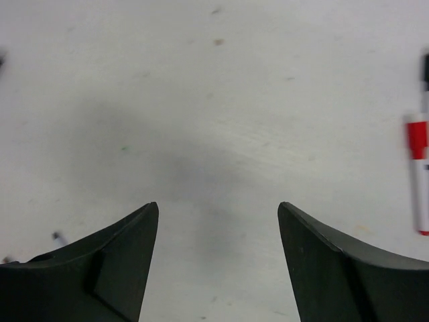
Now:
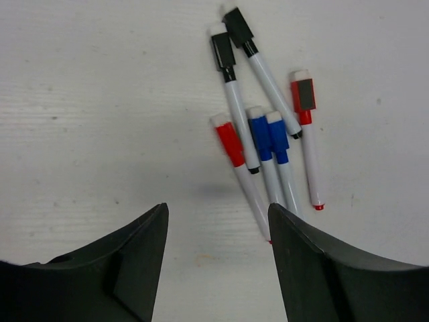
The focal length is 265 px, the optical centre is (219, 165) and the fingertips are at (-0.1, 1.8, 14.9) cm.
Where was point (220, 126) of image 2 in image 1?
[416, 122]
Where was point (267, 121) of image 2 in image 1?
out of view
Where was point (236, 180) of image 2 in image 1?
[408, 171]
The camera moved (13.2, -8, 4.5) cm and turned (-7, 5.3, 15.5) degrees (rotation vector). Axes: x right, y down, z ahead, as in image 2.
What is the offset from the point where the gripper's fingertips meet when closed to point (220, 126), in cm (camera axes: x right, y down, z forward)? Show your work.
Same point in image 1: (416, 122)
Lens distortion: small
Without the rotation = (416, 122) rotated by (7, -5.3, -15.5) degrees = (365, 44)
Shift in x = 365 − 220 = 145 px
Pixels from centre = 365 − 219 = 146 px
Depth = (focal length × move right − pixels from centre × move ahead) ÷ shift = (265 × 13.2 − 146 × 4.5) ÷ 145 = (3498 − 657) ÷ 145 = 2841 ÷ 145 = 19.6 cm
Right of the camera = (x − centre x) × depth ÷ focal length = (220 − 219) × 19.6 ÷ 265 = 0.1 cm
Down from the camera = (y − centre y) × depth ÷ focal length = (126 − 165) × 19.6 ÷ 265 = -2.9 cm
Offset = (right, down, depth) − fingertips = (0.1, -2.9, 19.6) − (-0.1, 1.8, 14.9) = (0.2, -4.7, 4.7) cm
Between the fingers? no
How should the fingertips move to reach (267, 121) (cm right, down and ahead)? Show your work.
Same point in image 1: out of view, so can't triangulate
Depth by eye ≈ 19.9 cm
Right of the camera = (x − centre x) × depth ÷ focal length = (267 − 219) × 19.9 ÷ 265 = 3.6 cm
Down from the camera = (y − centre y) × depth ÷ focal length = (121 − 165) × 19.9 ÷ 265 = -3.3 cm
Offset = (right, down, depth) − fingertips = (3.6, -3.3, 19.9) − (-0.1, 1.8, 14.9) = (3.7, -5.1, 5.0) cm
Between the fingers? no
